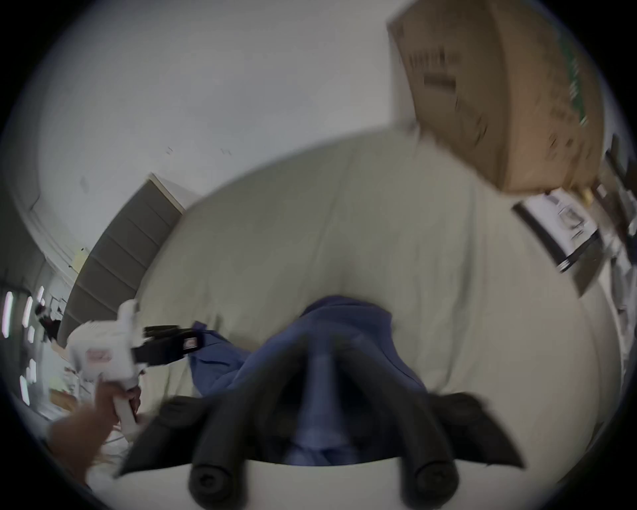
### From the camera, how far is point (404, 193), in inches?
14

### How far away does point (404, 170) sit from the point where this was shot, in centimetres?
41

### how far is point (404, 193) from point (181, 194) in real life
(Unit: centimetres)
131

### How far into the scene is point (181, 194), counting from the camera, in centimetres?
101

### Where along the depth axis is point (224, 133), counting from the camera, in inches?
29

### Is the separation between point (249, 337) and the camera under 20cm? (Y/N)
N

